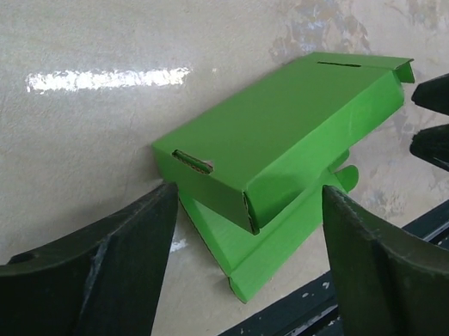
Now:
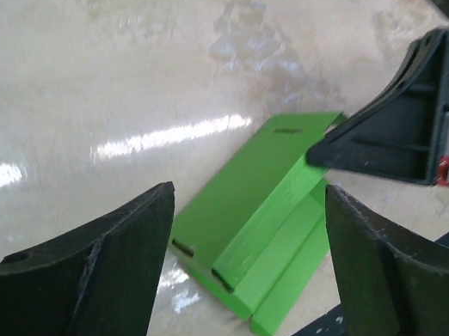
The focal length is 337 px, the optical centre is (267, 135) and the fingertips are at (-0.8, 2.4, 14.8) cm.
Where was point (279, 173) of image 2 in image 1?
[331, 103]
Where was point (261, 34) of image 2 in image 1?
out of view
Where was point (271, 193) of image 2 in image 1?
[324, 122]
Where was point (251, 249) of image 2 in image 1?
[295, 181]
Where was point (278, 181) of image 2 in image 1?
[333, 111]
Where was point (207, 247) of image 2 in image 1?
[233, 166]
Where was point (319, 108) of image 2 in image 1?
[344, 46]
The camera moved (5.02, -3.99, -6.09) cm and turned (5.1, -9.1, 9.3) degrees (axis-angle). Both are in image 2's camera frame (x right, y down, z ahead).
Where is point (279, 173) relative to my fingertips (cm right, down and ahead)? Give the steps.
In image 1: (331, 103)
Lens distortion: small
Without the rotation = (331, 103) rotated by (-5.1, 9.1, -9.3) degrees = (384, 118)
Disparity in x = 384 - 279 = 105 px
Pixels from centre = 384 - 267 = 117 px
Depth = (focal length * move right - pixels from centre * move ahead) / disparity = (337 * 5.02 - 117 * (-6.09)) / 105 = (1691.74 - (-712.53)) / 105 = 2404.27 / 105 = 22.9 cm
Right of the camera = (x - centre x) * depth / focal length = (279 - 267) * 22.9 / 337 = 0.8 cm
Down from the camera = (y - centre y) * depth / focal length = (173 - 135) * 22.9 / 337 = 2.6 cm
From the fingertips = (right, down, depth) - fingertips = (0.8, 2.6, 22.9) - (-0.8, 2.4, 14.8) = (1.6, 0.2, 8.1) cm
Between the fingers? no
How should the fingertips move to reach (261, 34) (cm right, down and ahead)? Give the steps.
In image 1: out of view, so can't triangulate
Depth by eye: about 34.2 cm
Right of the camera = (x - centre x) * depth / focal length = (261 - 267) * 34.2 / 337 = -0.6 cm
Down from the camera = (y - centre y) * depth / focal length = (34 - 135) * 34.2 / 337 = -10.2 cm
From the fingertips = (right, down, depth) - fingertips = (-0.6, -10.2, 34.2) - (-0.8, 2.4, 14.8) = (0.2, -12.6, 19.4) cm
Between the fingers? no
